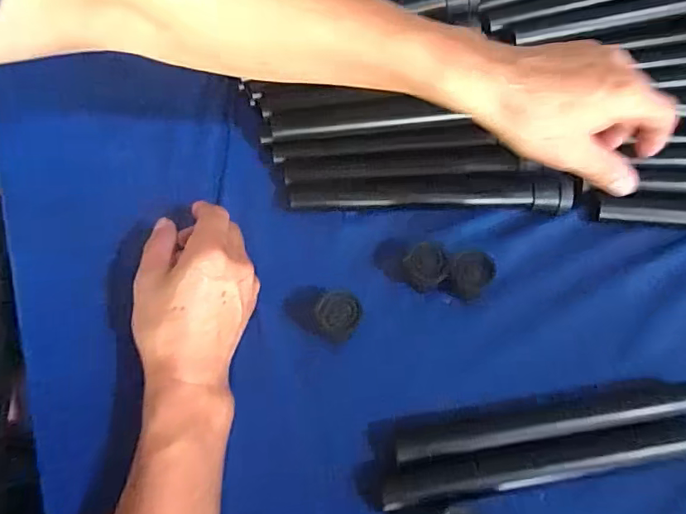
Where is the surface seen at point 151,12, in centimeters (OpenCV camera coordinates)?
(-10.9, -14.1, 29.0)

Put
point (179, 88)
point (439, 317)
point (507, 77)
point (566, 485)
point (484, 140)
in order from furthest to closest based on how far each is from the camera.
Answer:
point (179, 88) > point (484, 140) > point (439, 317) > point (566, 485) > point (507, 77)

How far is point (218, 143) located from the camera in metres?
0.51

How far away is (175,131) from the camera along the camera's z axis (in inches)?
20.36

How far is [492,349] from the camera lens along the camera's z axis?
0.39 m

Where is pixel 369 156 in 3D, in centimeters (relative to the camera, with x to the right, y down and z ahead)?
(2.6, -9.5, 46.7)

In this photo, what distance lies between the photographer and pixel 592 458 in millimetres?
345

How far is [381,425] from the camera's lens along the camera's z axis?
37.9 cm

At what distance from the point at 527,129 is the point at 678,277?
22.8 centimetres

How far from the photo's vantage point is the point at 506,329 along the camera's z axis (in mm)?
403

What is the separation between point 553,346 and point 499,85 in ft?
0.71

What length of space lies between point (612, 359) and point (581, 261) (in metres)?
0.08

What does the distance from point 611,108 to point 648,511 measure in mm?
265

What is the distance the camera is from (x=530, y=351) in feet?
1.29

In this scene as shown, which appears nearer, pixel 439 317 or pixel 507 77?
pixel 507 77

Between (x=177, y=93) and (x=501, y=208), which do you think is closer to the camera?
(x=501, y=208)

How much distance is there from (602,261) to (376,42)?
0.28m

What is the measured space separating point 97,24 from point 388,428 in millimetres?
320

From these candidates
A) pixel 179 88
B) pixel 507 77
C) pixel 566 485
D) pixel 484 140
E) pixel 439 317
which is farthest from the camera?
pixel 179 88

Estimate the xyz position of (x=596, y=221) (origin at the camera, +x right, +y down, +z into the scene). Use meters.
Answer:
(0.227, -0.033, 0.436)

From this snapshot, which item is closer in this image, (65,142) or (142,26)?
(142,26)

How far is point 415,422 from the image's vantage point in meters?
0.37

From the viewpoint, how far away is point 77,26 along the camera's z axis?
0.28 meters
